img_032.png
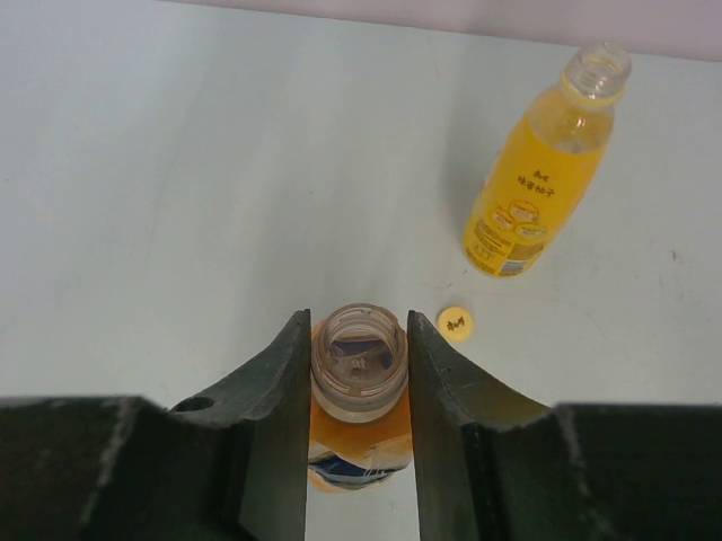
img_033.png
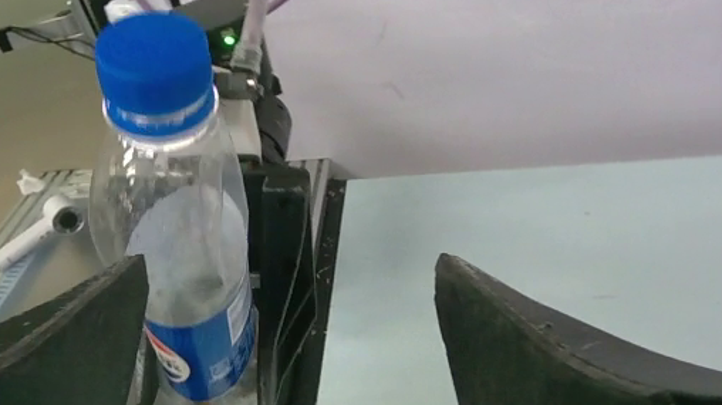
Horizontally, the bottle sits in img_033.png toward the left.
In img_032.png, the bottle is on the right.
